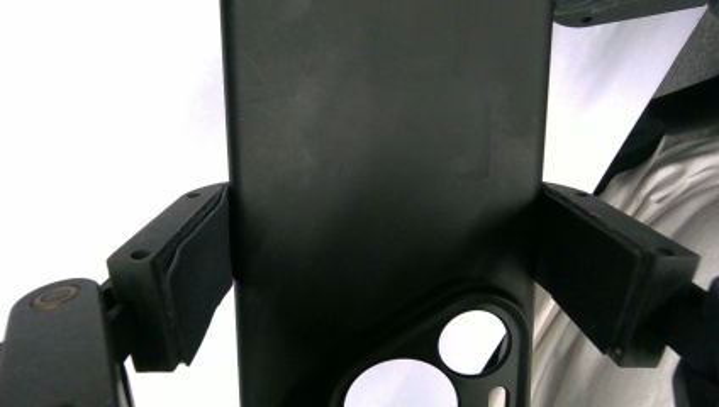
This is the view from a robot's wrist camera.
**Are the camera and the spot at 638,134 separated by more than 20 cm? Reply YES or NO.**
YES.

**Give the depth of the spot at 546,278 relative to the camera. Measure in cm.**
Estimated at 8.5 cm.

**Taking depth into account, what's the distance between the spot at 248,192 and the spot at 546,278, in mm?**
About 72 mm.

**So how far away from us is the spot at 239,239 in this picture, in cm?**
Depth: 8.5 cm.

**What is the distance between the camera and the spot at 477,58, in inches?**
It's 3.1 in away.

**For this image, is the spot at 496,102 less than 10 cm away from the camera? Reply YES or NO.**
YES.

